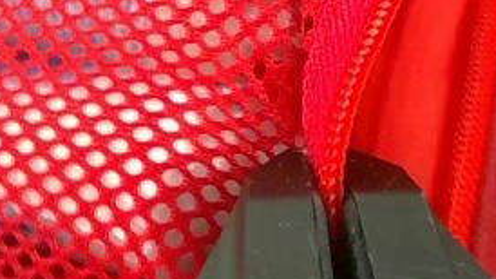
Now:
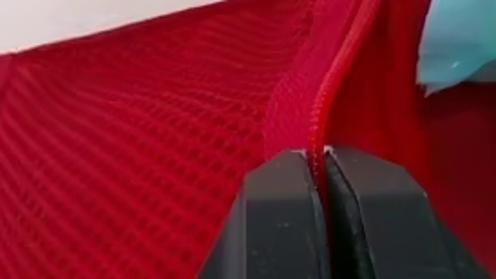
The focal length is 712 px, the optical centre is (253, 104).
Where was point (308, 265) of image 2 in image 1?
on the gripper
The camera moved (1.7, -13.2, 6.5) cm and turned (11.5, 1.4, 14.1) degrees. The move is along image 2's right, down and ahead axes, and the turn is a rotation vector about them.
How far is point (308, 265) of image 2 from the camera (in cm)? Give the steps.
Same point in image 1: it moves with the camera, so can't triangulate
Estimated depth ≈ 6.7 cm
